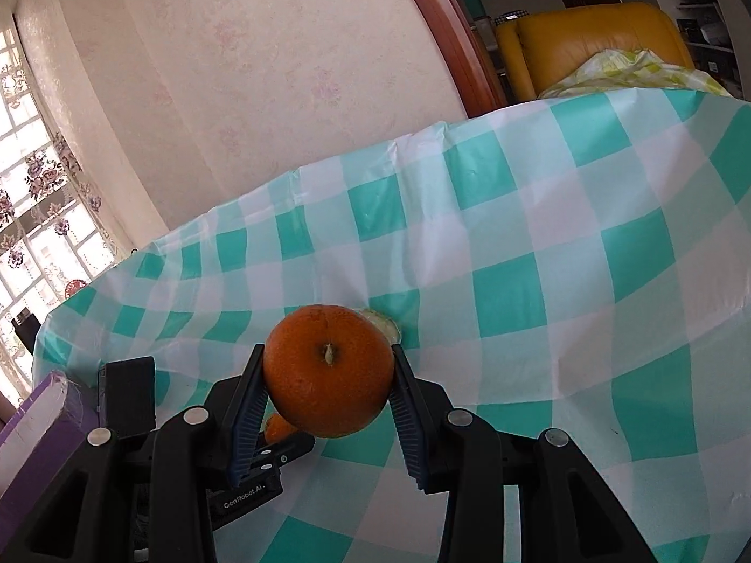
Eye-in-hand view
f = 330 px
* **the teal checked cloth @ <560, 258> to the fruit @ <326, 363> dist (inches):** 8.2
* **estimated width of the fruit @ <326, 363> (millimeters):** 40
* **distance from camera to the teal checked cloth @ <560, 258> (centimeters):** 20.4
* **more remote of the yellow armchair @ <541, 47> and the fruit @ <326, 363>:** yellow armchair
